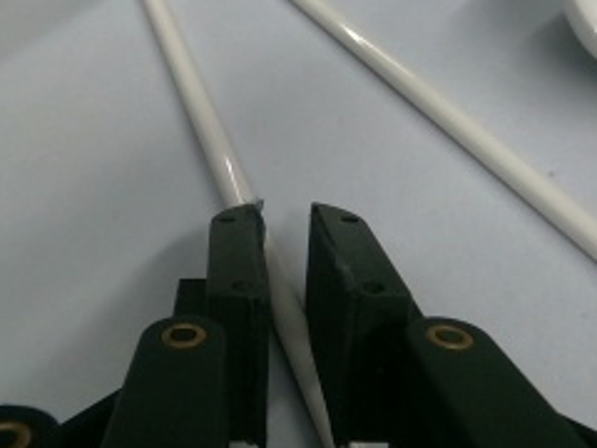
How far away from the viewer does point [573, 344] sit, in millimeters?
119
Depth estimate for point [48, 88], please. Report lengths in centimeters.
13.0
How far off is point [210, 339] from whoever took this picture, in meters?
0.069
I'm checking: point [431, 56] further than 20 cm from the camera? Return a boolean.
False
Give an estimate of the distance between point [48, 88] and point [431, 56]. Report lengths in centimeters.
9.7
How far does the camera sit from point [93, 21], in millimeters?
137
